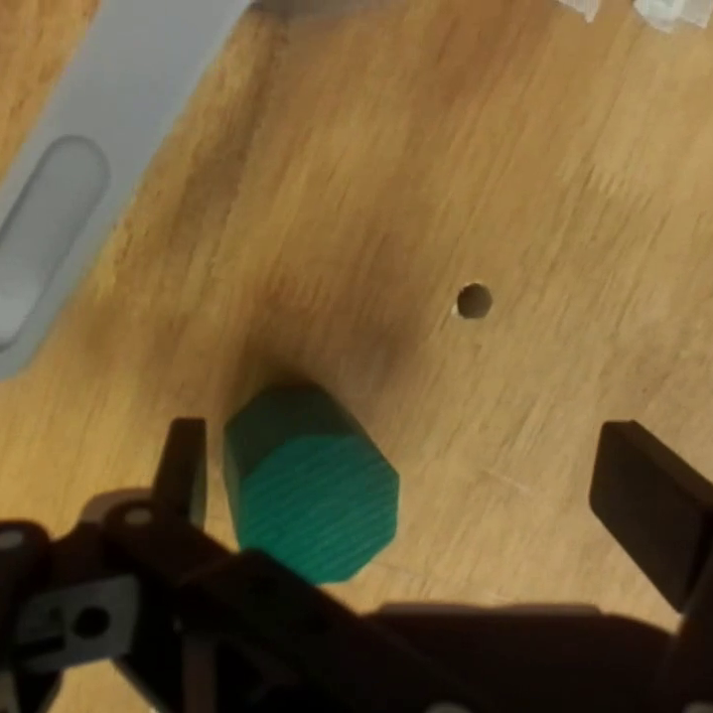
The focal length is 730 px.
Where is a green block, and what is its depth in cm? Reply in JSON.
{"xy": [321, 502], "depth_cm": 16.3}
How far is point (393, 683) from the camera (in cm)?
7.3
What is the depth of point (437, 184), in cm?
18.7
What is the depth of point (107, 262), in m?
0.181
